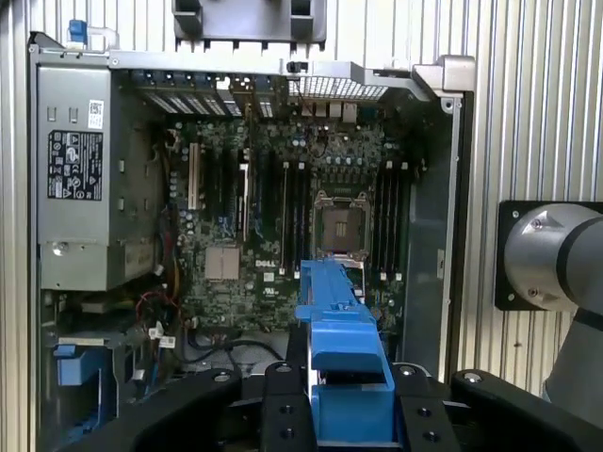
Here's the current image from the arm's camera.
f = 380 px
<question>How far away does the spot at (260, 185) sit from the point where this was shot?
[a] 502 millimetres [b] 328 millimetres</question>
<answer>a</answer>
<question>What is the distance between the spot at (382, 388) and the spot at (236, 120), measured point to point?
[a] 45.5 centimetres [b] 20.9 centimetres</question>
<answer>a</answer>
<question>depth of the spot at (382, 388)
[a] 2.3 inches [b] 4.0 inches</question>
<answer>b</answer>
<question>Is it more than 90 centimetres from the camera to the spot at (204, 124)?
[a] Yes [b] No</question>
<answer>b</answer>
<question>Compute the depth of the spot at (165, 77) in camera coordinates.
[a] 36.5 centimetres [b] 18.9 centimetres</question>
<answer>a</answer>
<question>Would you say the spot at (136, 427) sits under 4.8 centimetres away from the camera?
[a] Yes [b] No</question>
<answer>b</answer>
